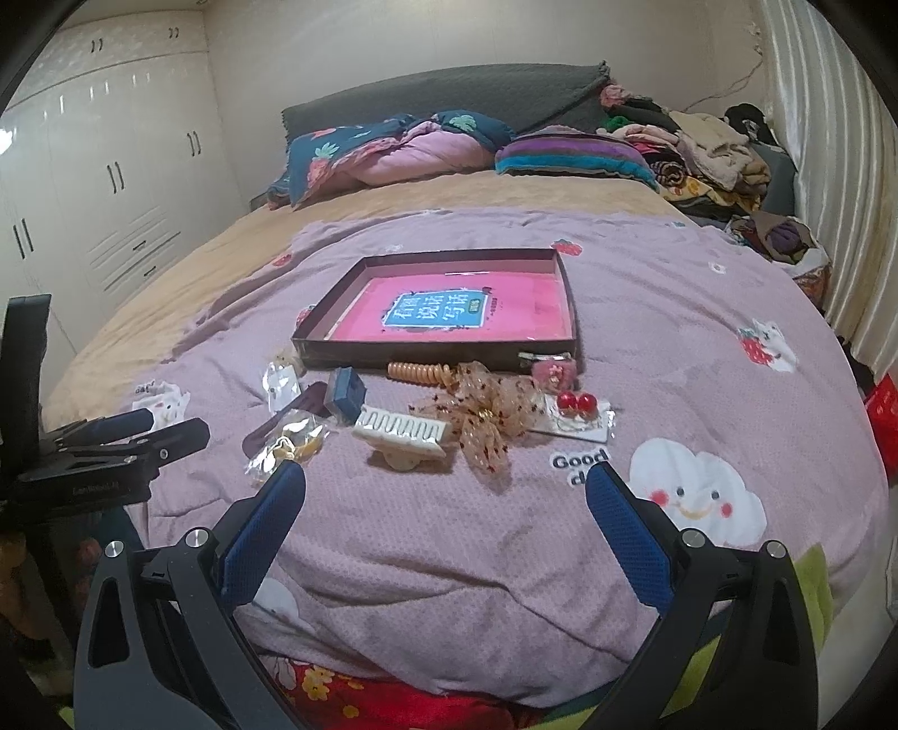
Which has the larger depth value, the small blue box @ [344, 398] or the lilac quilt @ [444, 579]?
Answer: The small blue box
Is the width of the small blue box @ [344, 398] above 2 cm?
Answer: Yes
